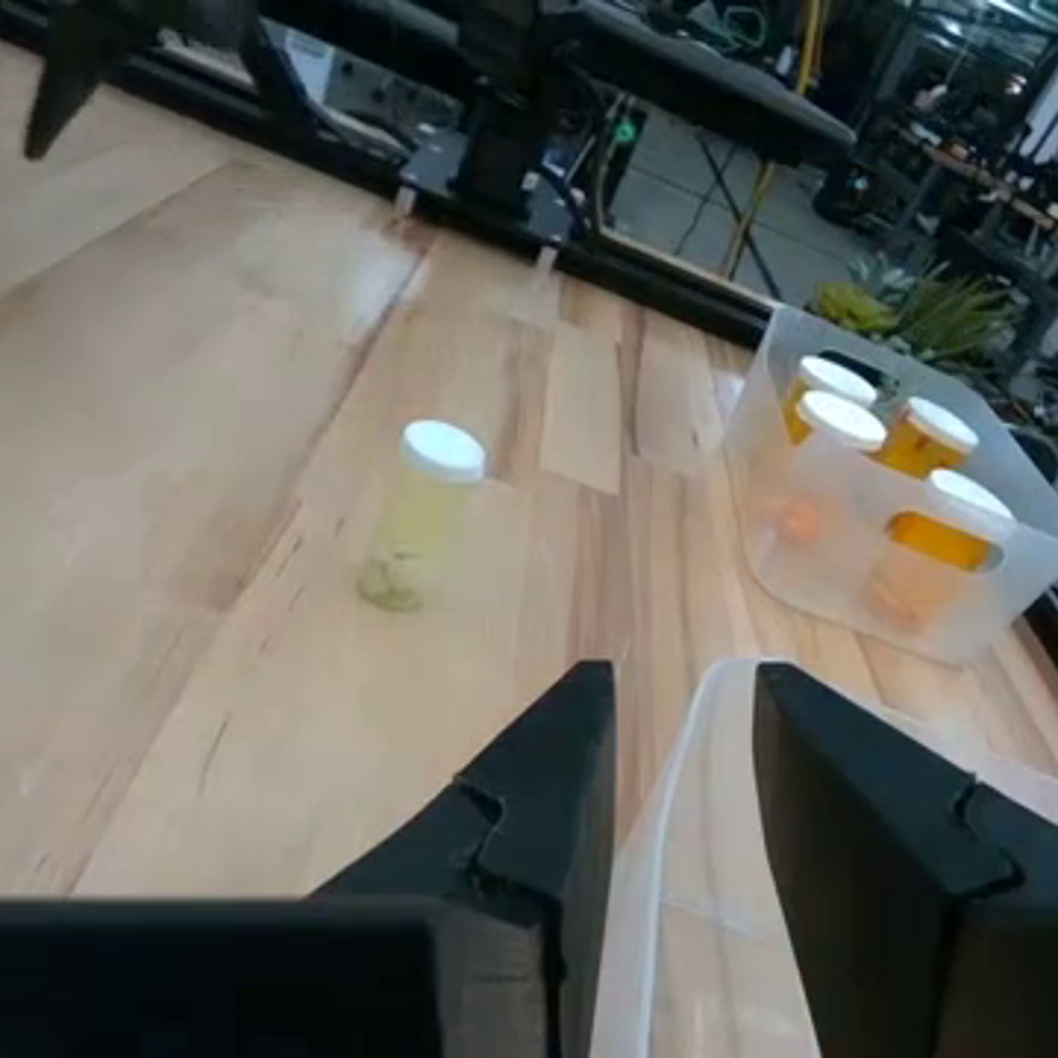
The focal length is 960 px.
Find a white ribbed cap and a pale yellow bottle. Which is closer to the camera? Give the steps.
White ribbed cap: at (836, 415), depth ≈ 46.6 cm
Pale yellow bottle: at (445, 456), depth ≈ 30.1 cm
Depths: 30.1 < 46.6
Answer: pale yellow bottle
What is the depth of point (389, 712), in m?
0.291
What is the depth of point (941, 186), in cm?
417.3
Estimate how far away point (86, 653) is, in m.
0.262
